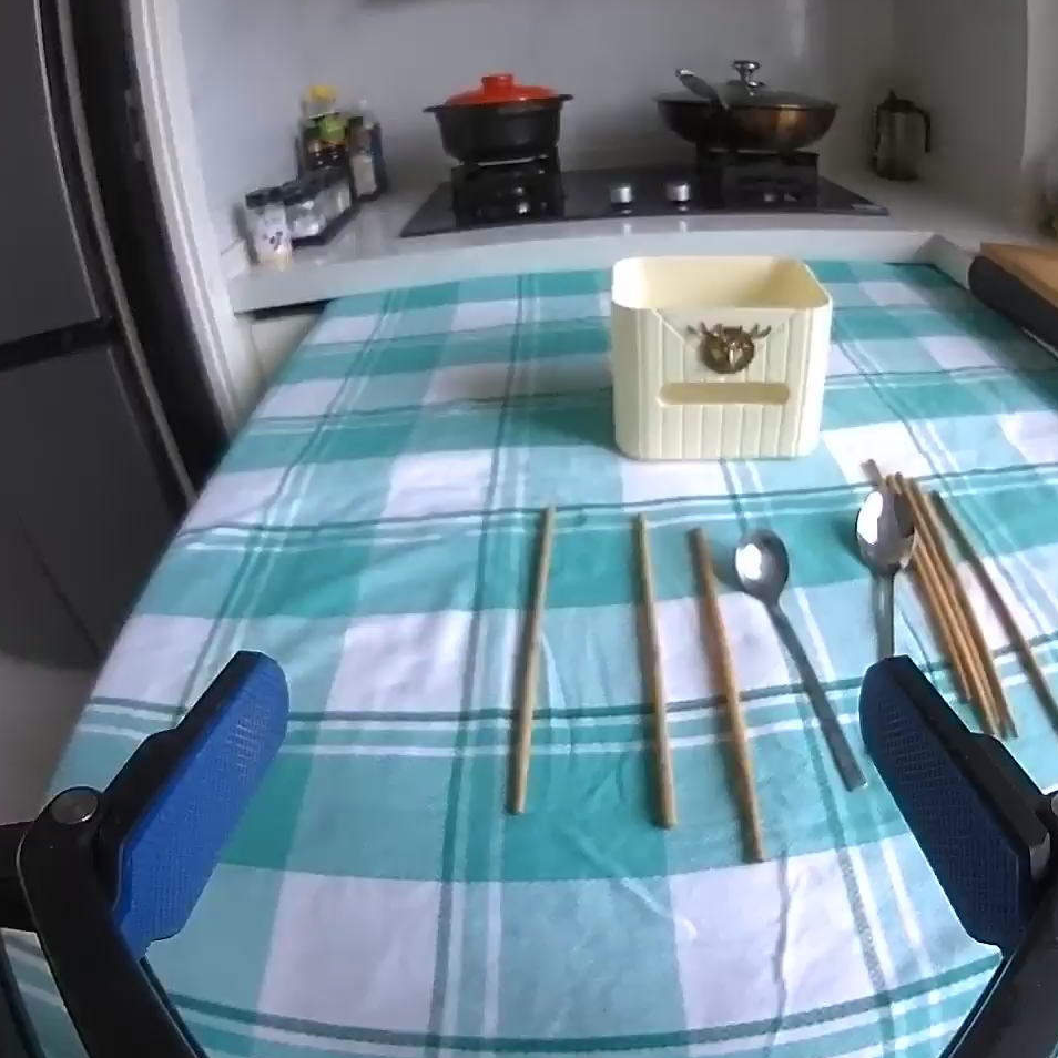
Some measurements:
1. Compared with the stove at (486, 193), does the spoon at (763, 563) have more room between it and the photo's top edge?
Yes.
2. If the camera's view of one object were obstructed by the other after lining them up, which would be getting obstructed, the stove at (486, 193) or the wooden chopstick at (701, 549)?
The stove.
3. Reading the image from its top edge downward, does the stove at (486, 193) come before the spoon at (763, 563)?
Yes.
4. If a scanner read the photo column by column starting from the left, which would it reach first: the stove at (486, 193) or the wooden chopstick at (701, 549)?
The stove.
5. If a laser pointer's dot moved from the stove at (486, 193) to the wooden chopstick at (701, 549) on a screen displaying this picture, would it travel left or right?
Right.
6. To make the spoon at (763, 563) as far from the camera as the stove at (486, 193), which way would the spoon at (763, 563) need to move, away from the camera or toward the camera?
Away from the camera.
